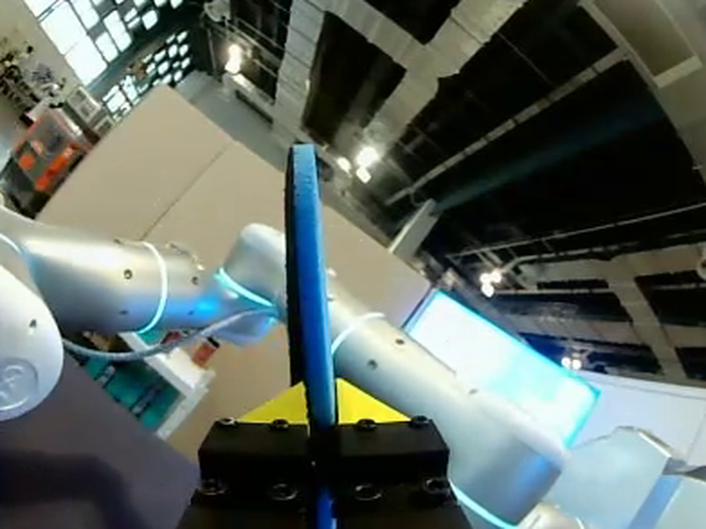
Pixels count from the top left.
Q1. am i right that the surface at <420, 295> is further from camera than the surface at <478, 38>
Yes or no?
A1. No.

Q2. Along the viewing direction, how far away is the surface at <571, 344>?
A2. 8.96 m.

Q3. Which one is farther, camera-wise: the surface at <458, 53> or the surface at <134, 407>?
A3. The surface at <458, 53>.

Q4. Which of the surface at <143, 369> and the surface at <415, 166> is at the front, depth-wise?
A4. The surface at <143, 369>.

